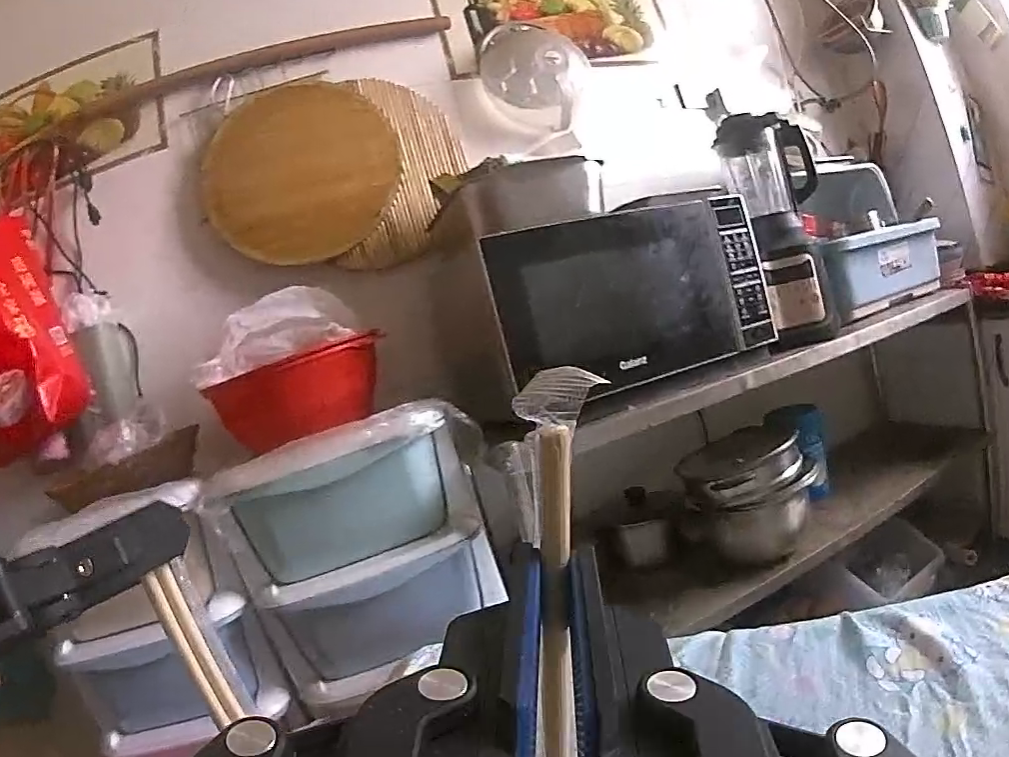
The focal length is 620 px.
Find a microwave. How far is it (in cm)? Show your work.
Pixel: (633, 295)
Endpoints: (581, 217), (619, 390)
Size in pixels = sqrt((619 - 581)**2 + (390 - 217)**2) = 177 px
Physical size ~ 25.5 cm
Distance = focal length * physical size / size in pixels = 620 * 25.5 / 177 = 89.3 cm
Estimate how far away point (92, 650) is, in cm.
64.4
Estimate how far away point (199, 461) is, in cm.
94.4
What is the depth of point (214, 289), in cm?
97.7
